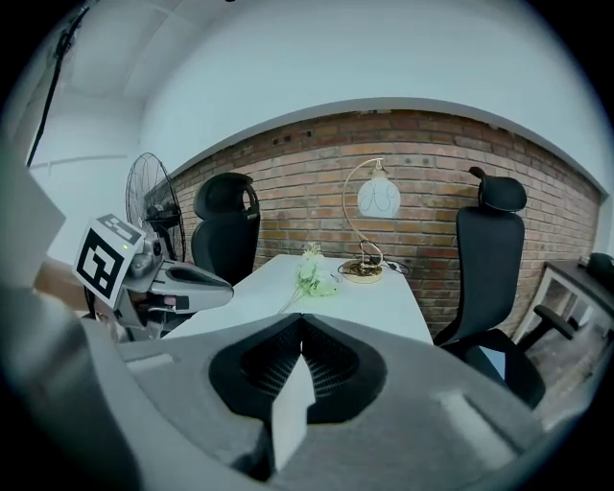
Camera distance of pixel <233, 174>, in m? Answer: Estimated at 0.470 m.
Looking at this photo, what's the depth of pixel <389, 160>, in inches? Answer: Roughly 21.6 in from the viewpoint.
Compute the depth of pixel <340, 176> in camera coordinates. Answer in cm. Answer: Maybe 64.6 cm.
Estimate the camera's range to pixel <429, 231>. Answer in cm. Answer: Approximately 56.5 cm.
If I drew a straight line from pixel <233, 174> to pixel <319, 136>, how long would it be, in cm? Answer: They're about 45.2 cm apart.
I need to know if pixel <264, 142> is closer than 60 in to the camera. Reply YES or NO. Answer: YES.
